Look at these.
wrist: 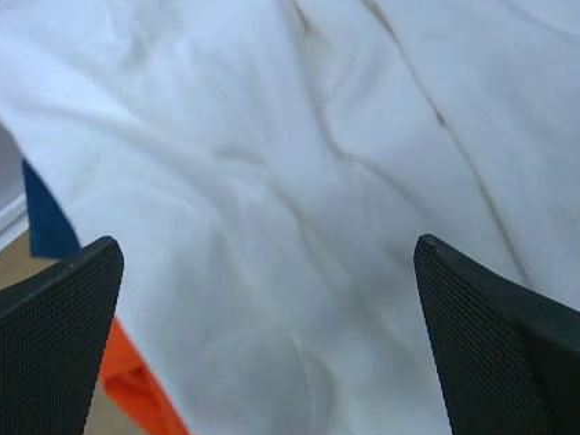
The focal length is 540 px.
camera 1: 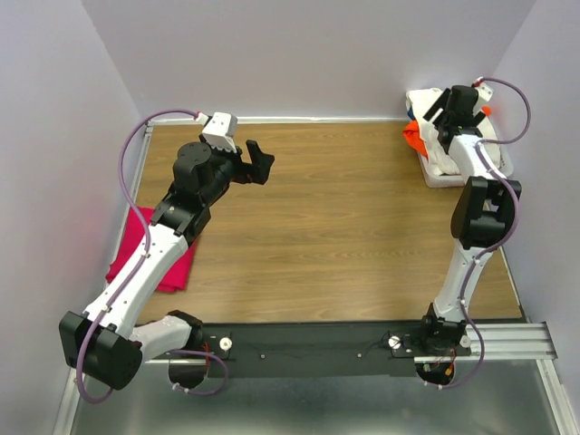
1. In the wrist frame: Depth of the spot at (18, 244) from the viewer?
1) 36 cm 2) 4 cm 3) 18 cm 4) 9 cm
1
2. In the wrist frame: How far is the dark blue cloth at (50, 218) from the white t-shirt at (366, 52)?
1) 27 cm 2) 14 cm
2
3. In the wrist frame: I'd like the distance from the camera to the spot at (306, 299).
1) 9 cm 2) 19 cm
2
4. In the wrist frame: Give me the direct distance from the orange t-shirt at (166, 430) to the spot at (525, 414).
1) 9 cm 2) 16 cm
2
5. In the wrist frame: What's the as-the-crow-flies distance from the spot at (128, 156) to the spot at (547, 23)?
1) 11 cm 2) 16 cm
2
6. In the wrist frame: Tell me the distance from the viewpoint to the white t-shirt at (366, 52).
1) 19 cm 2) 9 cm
1
